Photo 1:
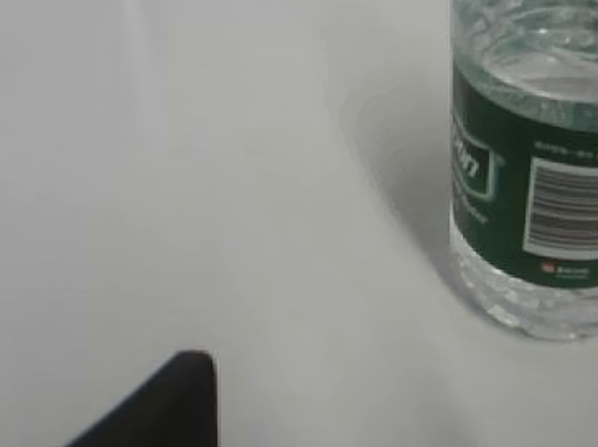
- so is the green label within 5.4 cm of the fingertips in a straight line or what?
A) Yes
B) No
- B) No
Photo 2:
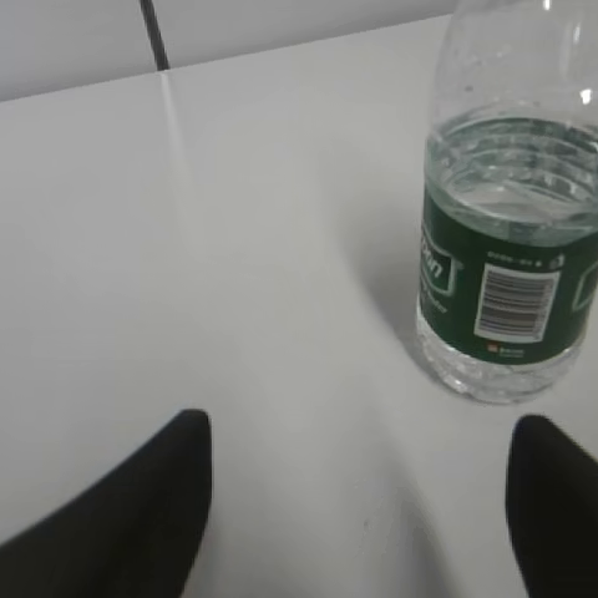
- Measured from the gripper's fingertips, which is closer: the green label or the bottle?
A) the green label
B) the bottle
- A) the green label
